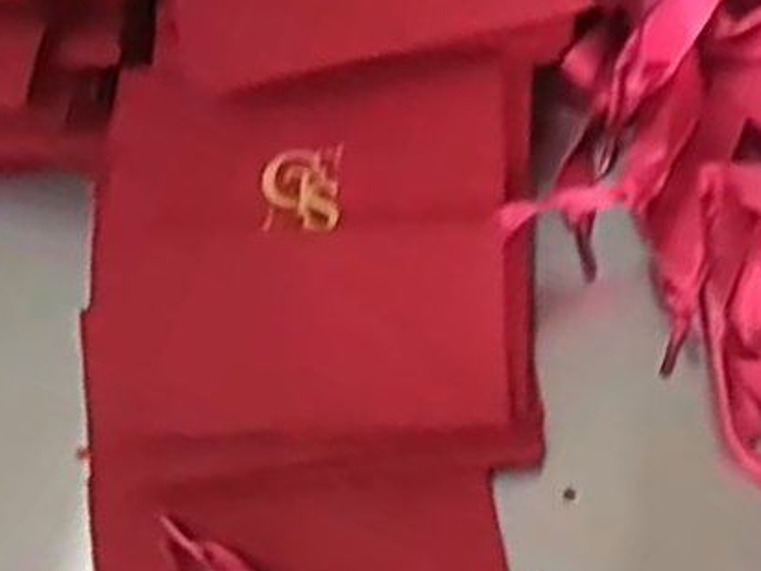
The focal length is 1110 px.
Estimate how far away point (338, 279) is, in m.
0.370
